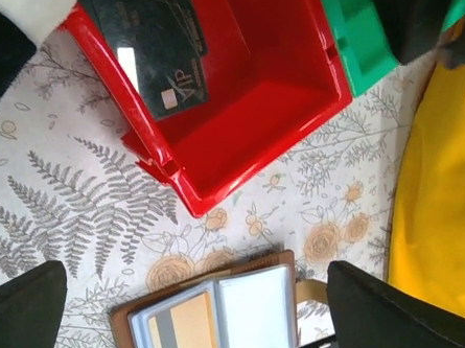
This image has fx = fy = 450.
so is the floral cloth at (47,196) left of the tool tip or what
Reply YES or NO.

YES.

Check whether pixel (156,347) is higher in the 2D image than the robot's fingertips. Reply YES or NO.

NO.

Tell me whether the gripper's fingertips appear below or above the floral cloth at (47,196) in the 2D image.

Below.

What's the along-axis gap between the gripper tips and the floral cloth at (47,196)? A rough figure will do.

Approximately 4in.

